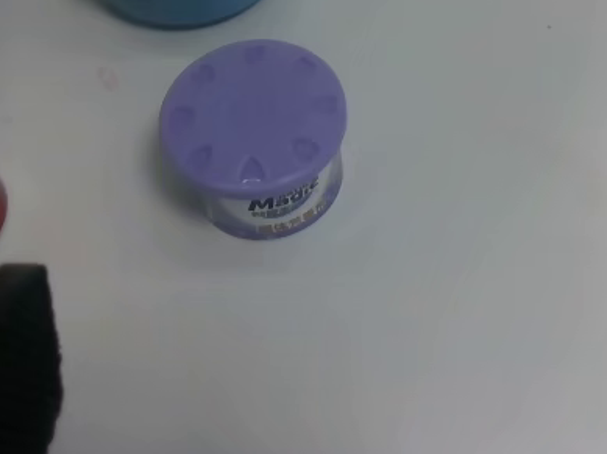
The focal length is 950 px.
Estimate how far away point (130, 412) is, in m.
0.372
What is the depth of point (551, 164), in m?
0.439
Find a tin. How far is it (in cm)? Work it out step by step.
Pixel: (255, 136)
Edges: (253, 41), (253, 239)
Size in pixels = 239 - 41 = 198 px
Real size ≈ 8.5 cm
Depth = focal length · real size / size in pixels = 950 · 8.5 / 198 = 40.8 cm
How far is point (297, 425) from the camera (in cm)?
36.8
